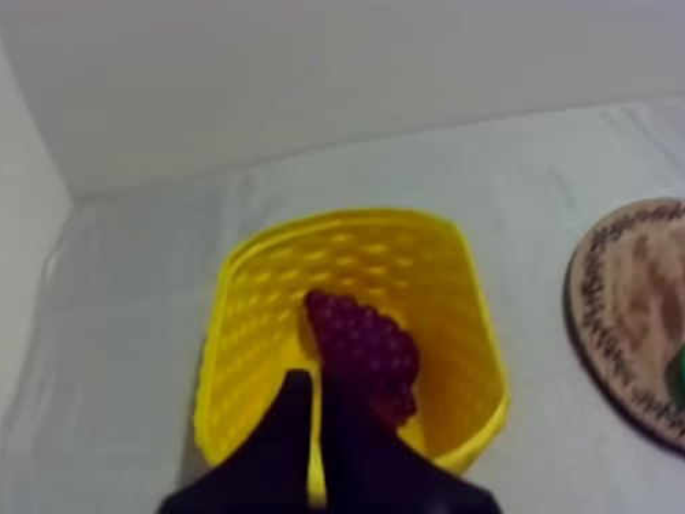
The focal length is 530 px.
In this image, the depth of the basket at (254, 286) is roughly 420 millimeters.
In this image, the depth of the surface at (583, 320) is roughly 444 millimeters.
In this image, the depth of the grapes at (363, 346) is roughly 411 millimeters.
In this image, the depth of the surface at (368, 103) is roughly 694 millimeters.
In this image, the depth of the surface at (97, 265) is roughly 622 millimeters.
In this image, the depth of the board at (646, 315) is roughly 449 millimeters.
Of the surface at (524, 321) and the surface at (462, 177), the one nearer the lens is the surface at (524, 321).
